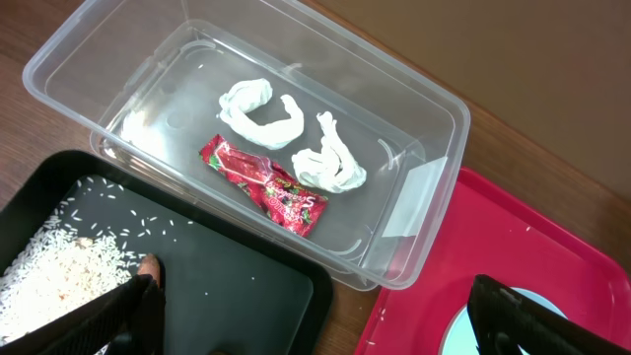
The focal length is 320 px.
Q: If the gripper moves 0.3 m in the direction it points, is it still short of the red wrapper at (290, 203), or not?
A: No.
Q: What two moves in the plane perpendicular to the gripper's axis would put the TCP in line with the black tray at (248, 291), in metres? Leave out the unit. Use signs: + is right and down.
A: [-0.064, 0.160]
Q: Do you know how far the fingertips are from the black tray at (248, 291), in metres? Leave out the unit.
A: 0.232
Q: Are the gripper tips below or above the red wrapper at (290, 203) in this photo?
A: Below.
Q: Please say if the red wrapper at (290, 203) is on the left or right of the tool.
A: left
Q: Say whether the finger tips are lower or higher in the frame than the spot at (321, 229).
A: Lower.
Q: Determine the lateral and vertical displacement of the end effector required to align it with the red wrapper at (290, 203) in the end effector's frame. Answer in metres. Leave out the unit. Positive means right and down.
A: [-0.025, 0.092]
